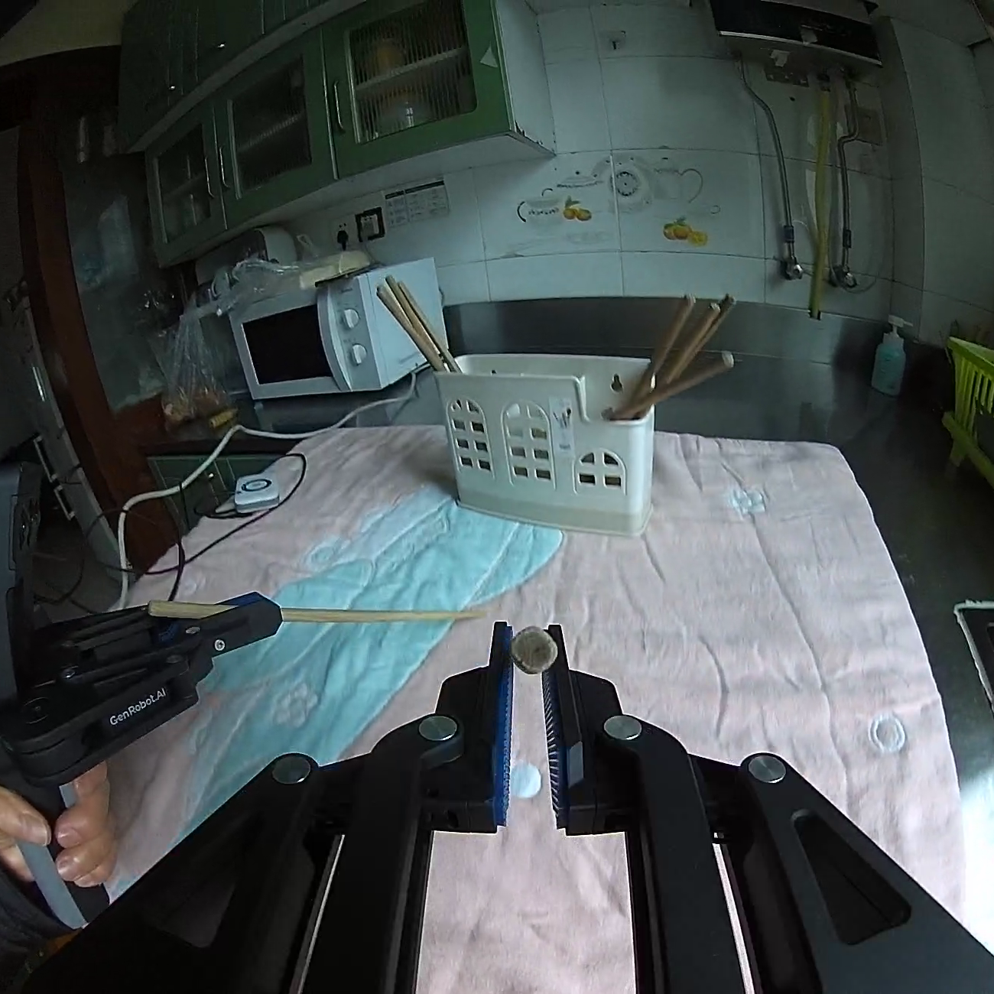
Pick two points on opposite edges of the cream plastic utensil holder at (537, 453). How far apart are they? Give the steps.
Real size ≈ 15.8 cm
Edges: (542, 525), (546, 356)
Size in the image = √((546 - 542)² + (525 - 356)²) = 169 px
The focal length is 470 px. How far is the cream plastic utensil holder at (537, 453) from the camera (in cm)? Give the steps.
Distance from the camera = focal length × real size / size in the image = 470 × 15.8 / 169 = 43.9 cm
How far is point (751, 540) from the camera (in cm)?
38.5
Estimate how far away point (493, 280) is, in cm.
105.8
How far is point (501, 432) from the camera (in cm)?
40.9
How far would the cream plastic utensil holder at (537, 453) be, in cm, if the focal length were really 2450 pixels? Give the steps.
Distance from the camera = focal length × real size / size in the image = 2450 × 15.8 / 169 = 229.1 cm
